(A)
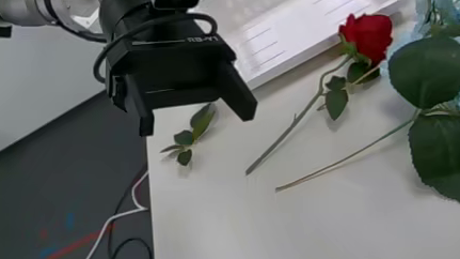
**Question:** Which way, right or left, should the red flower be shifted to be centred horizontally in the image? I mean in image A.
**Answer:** Left.

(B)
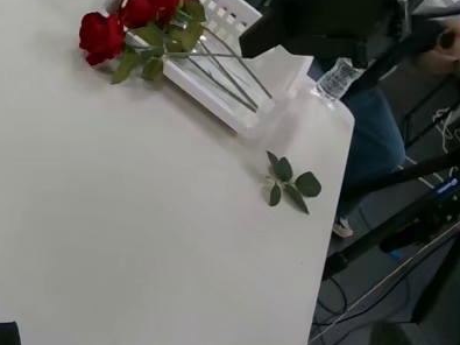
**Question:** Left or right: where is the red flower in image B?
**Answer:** Left.

